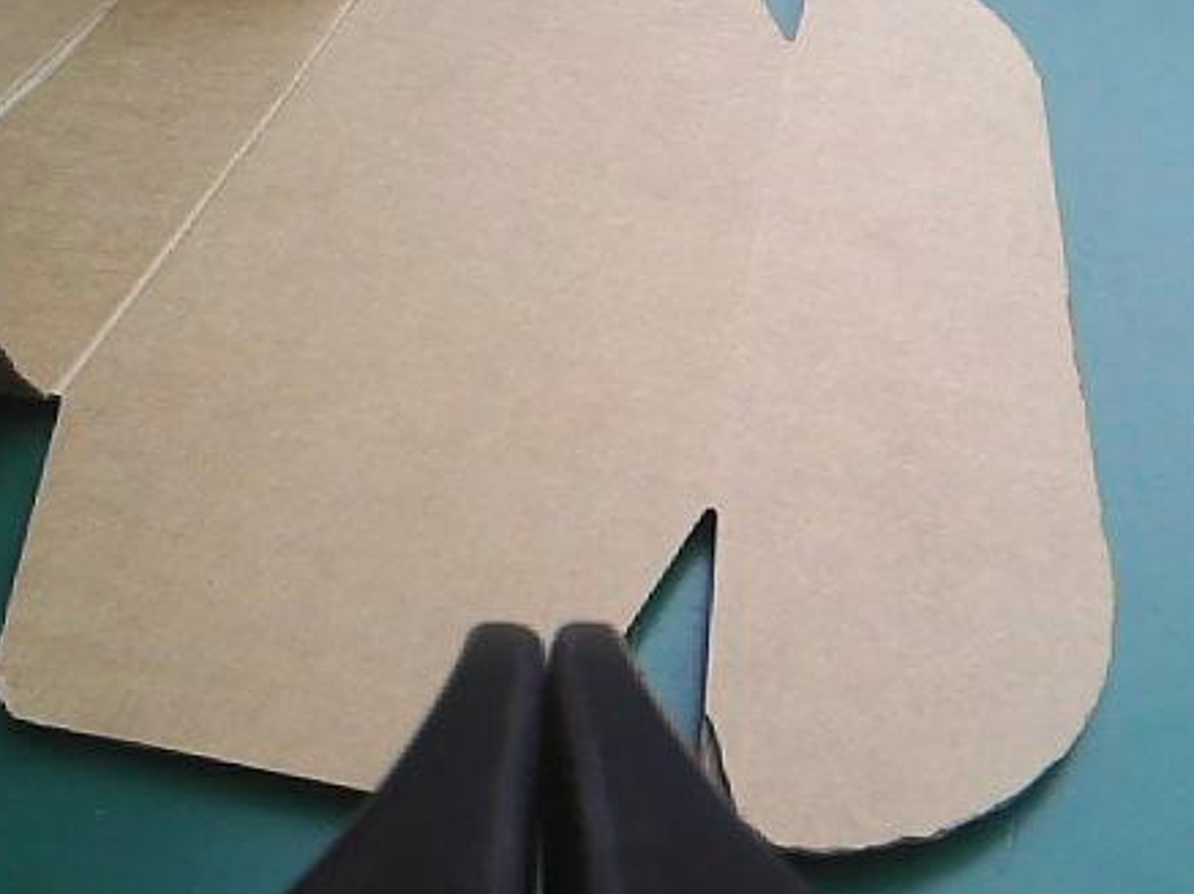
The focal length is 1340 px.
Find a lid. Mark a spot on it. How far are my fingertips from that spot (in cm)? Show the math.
Where the fingertips would meet: pixel (542, 718), depth ≈ 12.2 cm
Lid: pixel (560, 265), depth ≈ 43.3 cm
Ahead = object depth - fingertip depth = 43.3 - 12.2 = 31.1 cm
Right of the fingertips ≈ 0.9 cm
Down from the fingertips ≈ -6.4 cm
Total distance = sqrt(ahead^2 + right^2 + down^2) = sqrt(31.1^2 + 0.9^2 + (-6.4)^2) = 31.8 cm
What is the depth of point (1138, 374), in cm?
40.5
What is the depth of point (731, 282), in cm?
43.2
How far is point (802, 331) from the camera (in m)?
0.41
